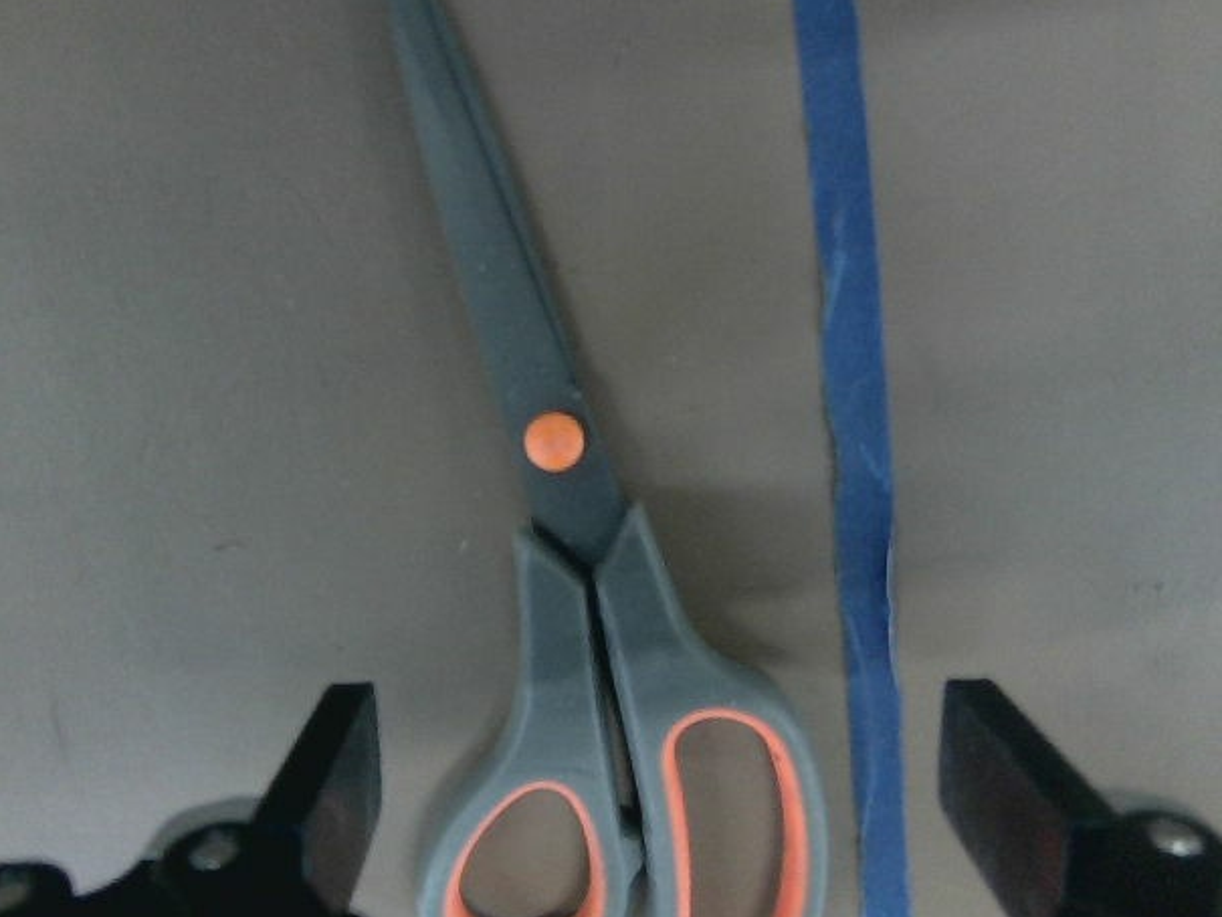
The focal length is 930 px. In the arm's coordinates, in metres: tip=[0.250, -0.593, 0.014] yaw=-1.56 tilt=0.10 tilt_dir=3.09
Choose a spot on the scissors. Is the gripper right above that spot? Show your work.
Scissors: pixel (596, 592)
Where the gripper would land: (647, 727)
Gap right in the picture ≈ -0.010 m
Gap up in the picture ≈ 0.025 m
Picture right, in the arm's axes = (cos(yaw), sin(yaw)) = (cos(-1.56), sin(-1.56)) = (0.011, -1.000)
Picture up, in the arm's axes = (-sin(yaw), cos(yaw)) = (1.000, 0.011)
Move = gap right * picture right + gap up * picture up = -0.010 * (0.011, -1.000) + 0.025 * (1.000, 0.011) = (0.025, 0.010) m
Goal = tip + move = (0.250, -0.593) + (0.025, 0.010) = (0.275, -0.583) m
Length of the move = sqrt(0.025^2 + 0.010^2) = 0.027 m
Lined up (within 0.02 m)? 0.027 >= 0.02, so no
